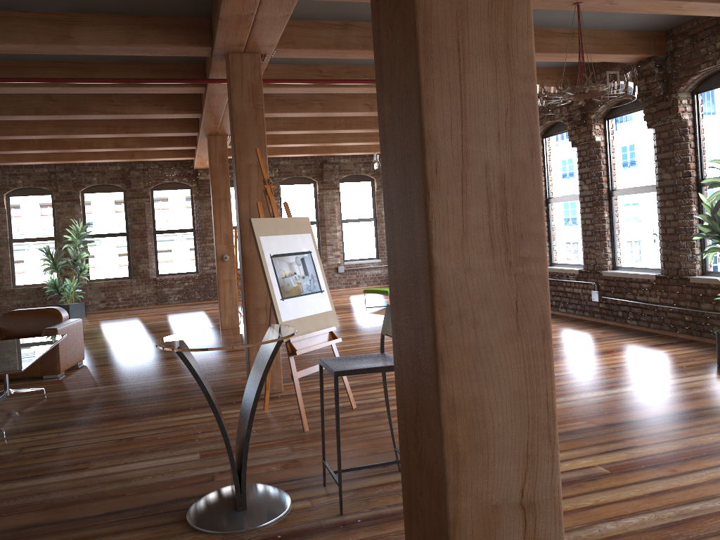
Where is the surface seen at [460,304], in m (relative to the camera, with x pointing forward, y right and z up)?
(1.36, 0.22, -0.14)

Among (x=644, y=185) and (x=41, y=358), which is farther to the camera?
(x=644, y=185)

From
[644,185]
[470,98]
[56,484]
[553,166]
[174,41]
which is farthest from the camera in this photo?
[553,166]

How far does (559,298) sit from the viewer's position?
362 inches

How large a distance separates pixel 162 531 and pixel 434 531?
2.15 meters

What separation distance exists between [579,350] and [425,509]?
5630 mm

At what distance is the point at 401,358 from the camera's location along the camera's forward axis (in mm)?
1556

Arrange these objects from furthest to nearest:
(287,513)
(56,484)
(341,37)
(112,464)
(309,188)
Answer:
(309,188) → (341,37) → (112,464) → (56,484) → (287,513)

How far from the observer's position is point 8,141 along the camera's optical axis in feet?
33.8

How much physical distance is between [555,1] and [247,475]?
4133 millimetres

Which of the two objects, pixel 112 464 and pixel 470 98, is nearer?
pixel 470 98

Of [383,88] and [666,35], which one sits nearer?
[383,88]

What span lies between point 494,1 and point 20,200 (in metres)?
14.4

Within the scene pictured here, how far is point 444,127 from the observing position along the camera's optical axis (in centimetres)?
135

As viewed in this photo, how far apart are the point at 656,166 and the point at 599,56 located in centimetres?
150

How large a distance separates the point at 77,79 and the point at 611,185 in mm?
6458

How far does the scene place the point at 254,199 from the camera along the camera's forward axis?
5.60 metres

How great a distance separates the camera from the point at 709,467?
341 centimetres

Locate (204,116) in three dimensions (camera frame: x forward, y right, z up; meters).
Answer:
(8.30, -2.07, 1.66)

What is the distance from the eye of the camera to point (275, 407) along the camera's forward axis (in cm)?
518

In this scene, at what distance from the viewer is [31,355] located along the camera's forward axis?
5.19m

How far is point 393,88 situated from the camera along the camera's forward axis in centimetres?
148

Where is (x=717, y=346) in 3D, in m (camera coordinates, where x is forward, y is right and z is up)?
(5.56, 3.19, -0.94)
